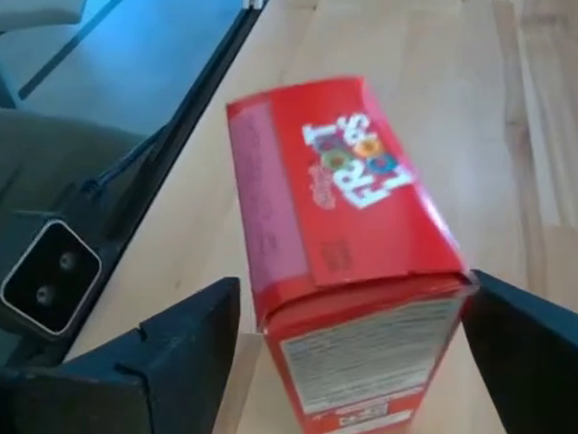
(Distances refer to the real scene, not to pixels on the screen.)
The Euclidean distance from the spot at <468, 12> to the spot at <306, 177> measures 35.2 centimeters.
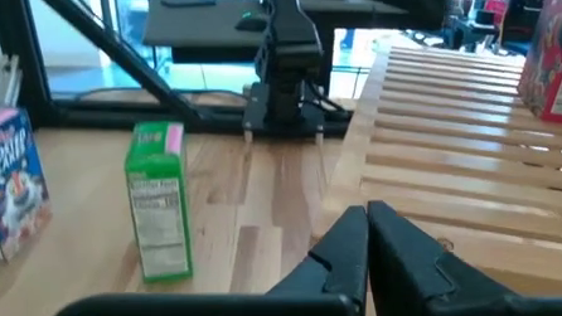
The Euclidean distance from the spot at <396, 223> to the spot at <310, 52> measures 51.1 centimeters.
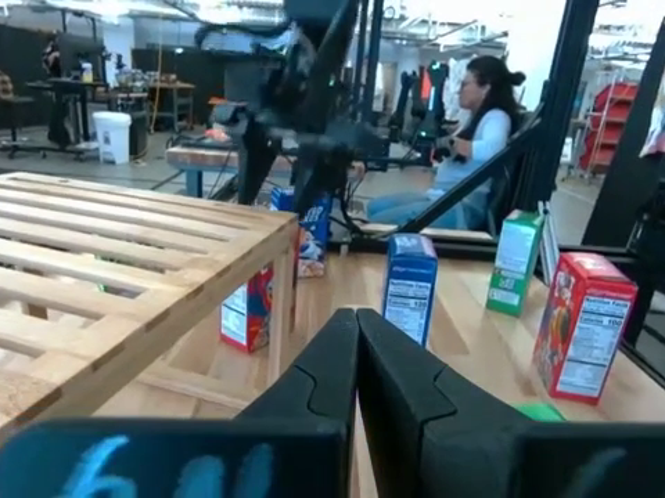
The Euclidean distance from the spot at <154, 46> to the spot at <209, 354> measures 512.2 centimeters.
